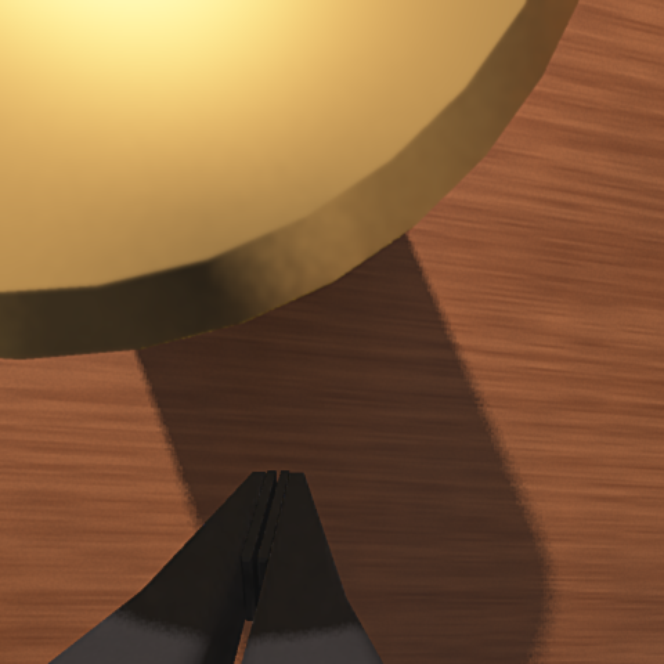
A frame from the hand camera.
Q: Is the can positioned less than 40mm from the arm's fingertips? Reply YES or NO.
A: NO
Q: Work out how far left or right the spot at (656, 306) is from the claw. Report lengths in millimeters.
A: 110mm right
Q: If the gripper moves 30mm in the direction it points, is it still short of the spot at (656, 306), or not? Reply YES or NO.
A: YES
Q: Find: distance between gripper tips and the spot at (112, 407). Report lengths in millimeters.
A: 57mm
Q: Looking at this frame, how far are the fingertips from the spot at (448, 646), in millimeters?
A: 92mm
